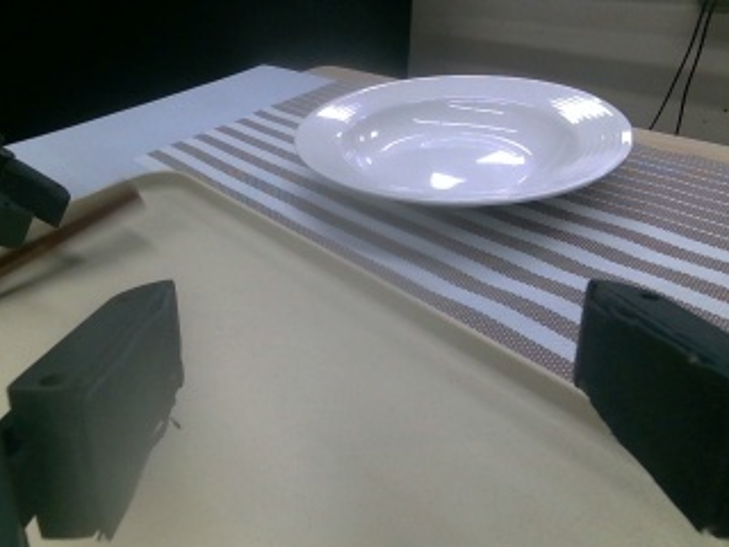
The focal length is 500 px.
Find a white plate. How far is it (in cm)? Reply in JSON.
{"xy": [447, 140], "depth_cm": 37.2}
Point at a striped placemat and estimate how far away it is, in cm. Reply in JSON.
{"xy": [691, 226], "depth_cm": 27.2}
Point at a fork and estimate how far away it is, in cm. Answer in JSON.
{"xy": [3, 265], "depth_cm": 27.6}
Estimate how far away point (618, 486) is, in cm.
15.6
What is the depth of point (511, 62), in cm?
139.0
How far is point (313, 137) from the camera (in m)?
0.34
